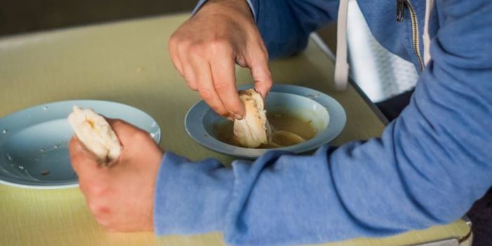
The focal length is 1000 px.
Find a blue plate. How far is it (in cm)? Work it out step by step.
Location: (275, 102)
Edge pixels: (186, 131), (344, 111)
Size in the image = √((344 − 186)² + (131 − 111)²) = 159 px
Actual size ≈ 22.1 cm
Depth = focal length × actual size / size in the image = 1000 × 22.1 / 159 = 139.0 cm
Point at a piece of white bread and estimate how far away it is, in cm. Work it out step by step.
Location: (252, 121)
Edge pixels: (251, 88), (253, 147)
Size in the image = √((253 − 251)² + (147 − 88)²) = 59 px
Actual size ≈ 7.9 cm
Depth = focal length × actual size / size in the image = 1000 × 7.9 / 59 = 133.9 cm
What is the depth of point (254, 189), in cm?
117.6
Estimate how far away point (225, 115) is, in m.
1.388
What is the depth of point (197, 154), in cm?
137.3
